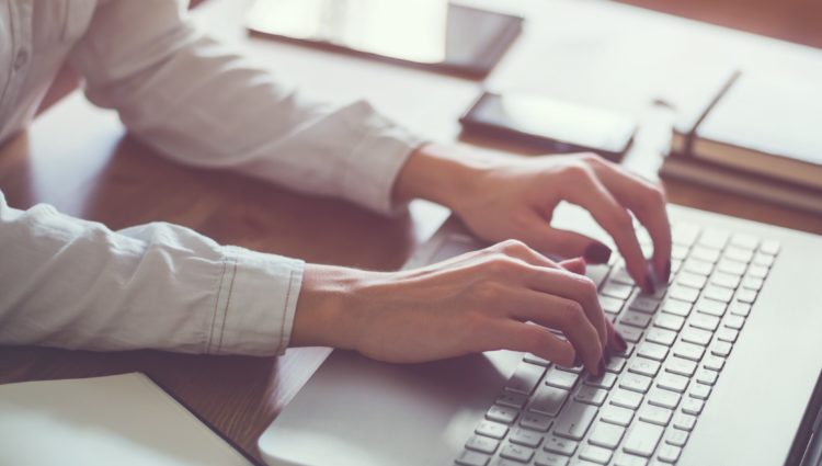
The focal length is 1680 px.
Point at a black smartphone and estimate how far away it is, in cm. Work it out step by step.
Location: (549, 125)
Opposite edges: (459, 118), (632, 136)
Size in the image = sqrt((632 - 459)^2 + (136 - 118)^2) = 174 px
Actual size: about 12.8 cm
Distance = focal length * actual size / size in the image = 1680 * 12.8 / 174 = 123.6 cm
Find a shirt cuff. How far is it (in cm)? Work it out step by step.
Location: (377, 160)
Opposite edges: (372, 209), (381, 115)
Size in the image = sqrt((381 - 372)^2 + (209 - 115)^2) = 94 px
Actual size: about 6.5 cm
Distance = focal length * actual size / size in the image = 1680 * 6.5 / 94 = 116.2 cm
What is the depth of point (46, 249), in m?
0.979
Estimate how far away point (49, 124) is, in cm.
123.2
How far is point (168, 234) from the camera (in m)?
0.998
